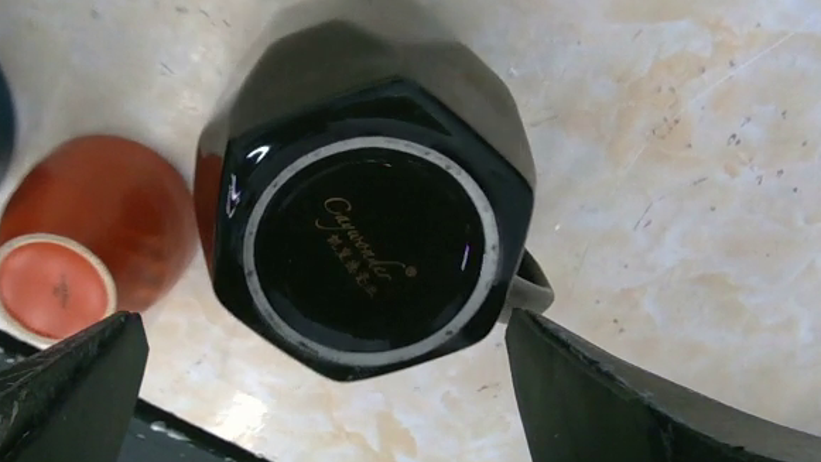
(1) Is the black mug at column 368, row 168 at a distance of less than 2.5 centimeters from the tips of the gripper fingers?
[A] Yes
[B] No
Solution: B
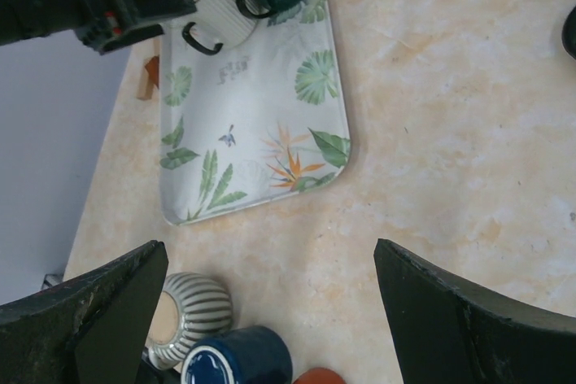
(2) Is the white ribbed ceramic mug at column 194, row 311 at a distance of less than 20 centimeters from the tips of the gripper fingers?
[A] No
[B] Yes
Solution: A
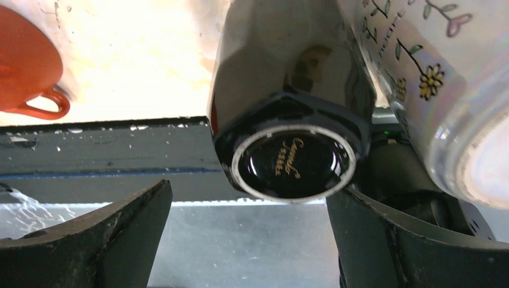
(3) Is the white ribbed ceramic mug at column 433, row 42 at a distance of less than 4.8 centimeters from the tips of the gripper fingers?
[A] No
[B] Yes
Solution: A
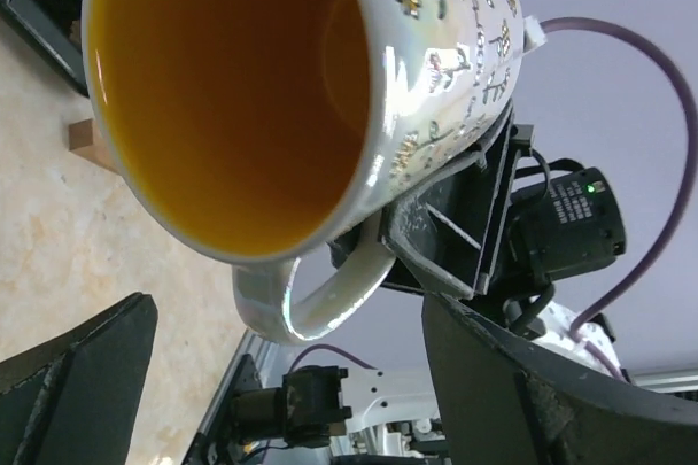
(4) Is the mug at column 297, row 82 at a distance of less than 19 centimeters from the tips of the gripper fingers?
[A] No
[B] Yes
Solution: B
